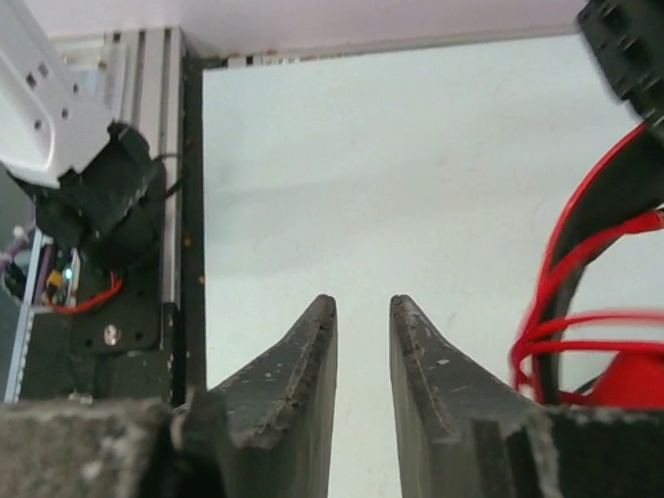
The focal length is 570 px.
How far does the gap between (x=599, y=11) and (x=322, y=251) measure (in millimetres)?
370

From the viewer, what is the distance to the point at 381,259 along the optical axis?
514mm

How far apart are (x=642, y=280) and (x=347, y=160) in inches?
11.72

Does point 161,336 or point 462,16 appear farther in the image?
point 462,16

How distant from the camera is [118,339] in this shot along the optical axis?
0.47 meters

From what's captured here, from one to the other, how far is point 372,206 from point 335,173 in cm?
5.4

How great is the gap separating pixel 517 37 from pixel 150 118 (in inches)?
18.13

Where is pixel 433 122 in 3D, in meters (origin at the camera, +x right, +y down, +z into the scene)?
(0.108, -0.134, 0.599)

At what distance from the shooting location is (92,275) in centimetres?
50.2

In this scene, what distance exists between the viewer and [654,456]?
31 mm

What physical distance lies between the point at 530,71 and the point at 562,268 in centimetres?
52.3

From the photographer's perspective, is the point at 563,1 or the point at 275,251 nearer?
the point at 275,251

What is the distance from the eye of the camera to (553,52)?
651 mm

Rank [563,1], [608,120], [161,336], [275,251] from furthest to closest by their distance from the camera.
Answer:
[563,1], [608,120], [275,251], [161,336]

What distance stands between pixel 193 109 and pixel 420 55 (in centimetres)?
26.6

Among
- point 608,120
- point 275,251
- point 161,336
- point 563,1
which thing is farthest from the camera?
point 563,1

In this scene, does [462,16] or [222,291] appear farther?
[462,16]

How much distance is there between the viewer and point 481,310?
1.592 feet

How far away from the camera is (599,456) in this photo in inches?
1.27

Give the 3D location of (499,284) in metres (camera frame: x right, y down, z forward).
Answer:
(0.148, 0.031, 0.497)

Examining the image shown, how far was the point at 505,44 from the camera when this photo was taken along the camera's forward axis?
66.0 cm

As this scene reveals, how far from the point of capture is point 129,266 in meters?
0.50

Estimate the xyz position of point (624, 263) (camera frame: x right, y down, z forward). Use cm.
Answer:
(26.5, 1.3, 50.2)
